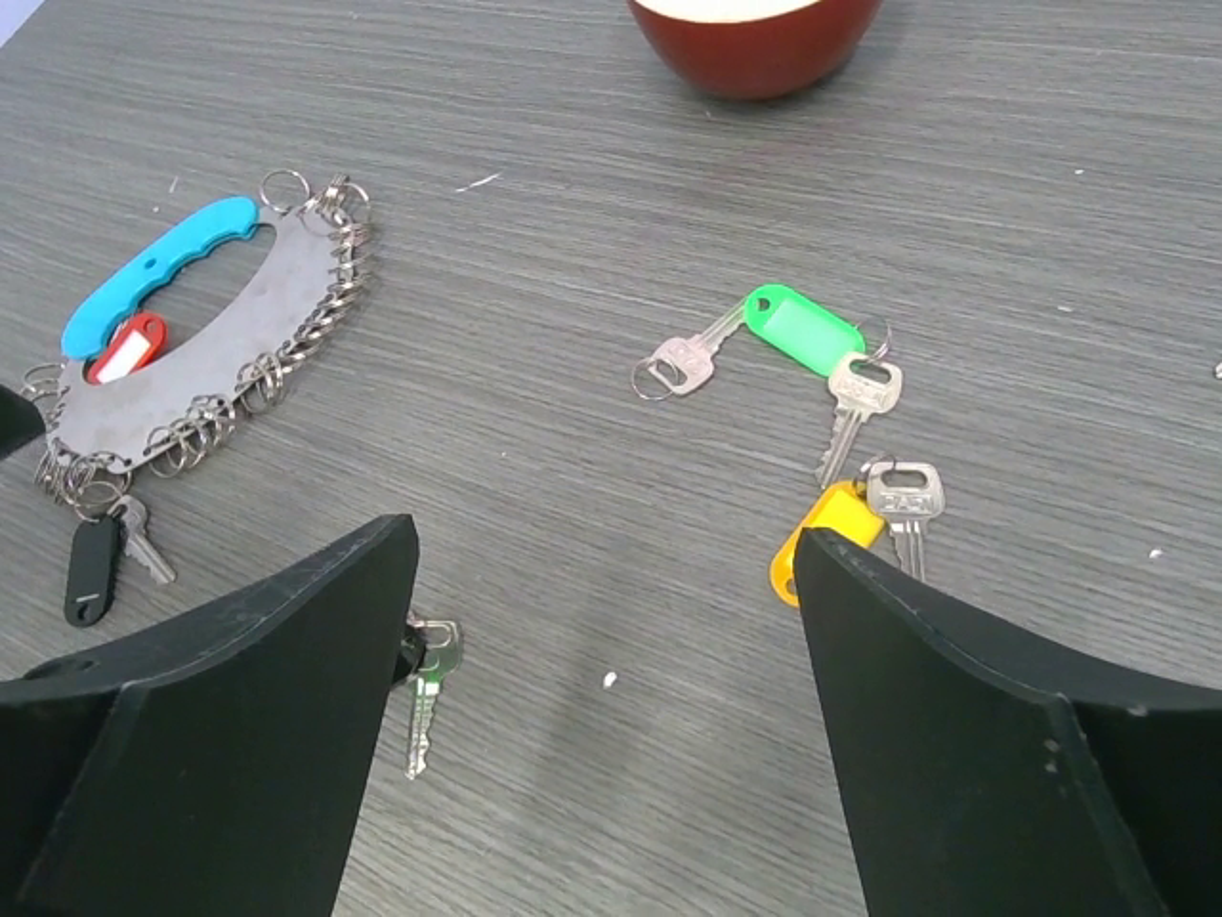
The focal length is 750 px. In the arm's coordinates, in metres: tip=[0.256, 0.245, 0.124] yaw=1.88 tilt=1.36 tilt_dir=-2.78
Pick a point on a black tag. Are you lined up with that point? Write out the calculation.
Black tag: pixel (96, 543)
Spot straight below the gripper: (685, 663)
Gap right in the image ≈ -0.245 m
Gap up in the image ≈ 0.056 m
Image right, in the arm's axes = (cos(yaw), sin(yaw)) = (cos(1.88), sin(1.88)) = (-0.304, 0.953)
Image up, in the arm's axes = (-sin(yaw), cos(yaw)) = (-0.953, -0.304)
Move = gap right * image right + gap up * image up = -0.245 * (-0.304, 0.953) + 0.056 * (-0.953, -0.304) = (0.021, -0.251) m
New position = tip + move = (0.256, 0.245) + (0.021, -0.251) = (0.277, -0.006) m
Length of the move = sqrt(0.021^2 + (-0.251)^2) = 0.252 m
Lined up (within 0.02 m)? 0.252 >= 0.02, so no
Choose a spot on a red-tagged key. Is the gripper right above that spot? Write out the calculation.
Red-tagged key: pixel (142, 335)
Spot straight below the gripper: (685, 663)
Gap right in the image ≈ -0.252 m
Gap up in the image ≈ 0.159 m
Image right, in the arm's axes = (cos(yaw), sin(yaw)) = (cos(1.88), sin(1.88)) = (-0.304, 0.953)
Image up, in the arm's axes = (-sin(yaw), cos(yaw)) = (-0.953, -0.304)
Move = gap right * image right + gap up * image up = -0.252 * (-0.304, 0.953) + 0.159 * (-0.953, -0.304) = (-0.075, -0.288) m
New position = tip + move = (0.256, 0.245) + (-0.075, -0.288) = (0.181, -0.043) m
Length of the move = sqrt((-0.075)^2 + (-0.288)^2) = 0.298 m
Lined up (within 0.02 m)? 0.298 >= 0.02, so no
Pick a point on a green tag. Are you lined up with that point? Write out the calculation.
Green tag: pixel (787, 319)
Spot straight below the gripper: (685, 663)
Gap right in the image ≈ 0.044 m
Gap up in the image ≈ 0.121 m
Image right, in the arm's axes = (cos(yaw), sin(yaw)) = (cos(1.88), sin(1.88)) = (-0.304, 0.953)
Image up, in the arm's axes = (-sin(yaw), cos(yaw)) = (-0.953, -0.304)
Move = gap right * image right + gap up * image up = 0.044 * (-0.304, 0.953) + 0.121 * (-0.953, -0.304) = (-0.129, 0.005) m
New position = tip + move = (0.256, 0.245) + (-0.129, 0.005) = (0.127, 0.250) m
Length of the move = sqrt((-0.129)^2 + 0.005^2) = 0.129 m
Lined up (within 0.02 m)? 0.129 >= 0.02, so no
